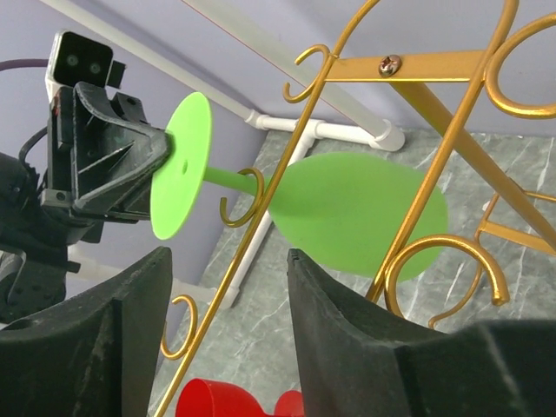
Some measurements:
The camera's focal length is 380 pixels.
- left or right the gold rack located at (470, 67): right
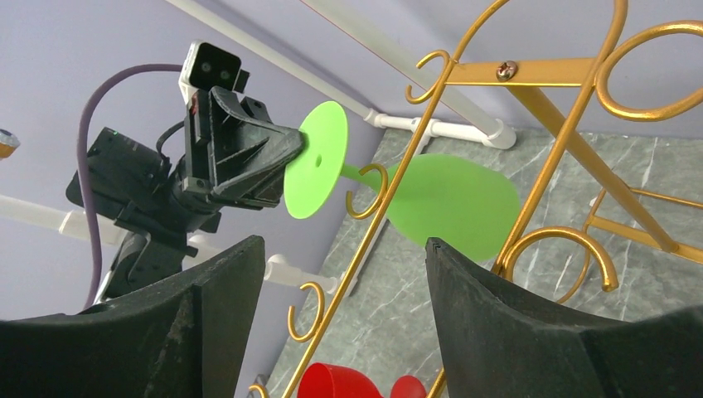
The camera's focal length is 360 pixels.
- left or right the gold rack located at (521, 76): right
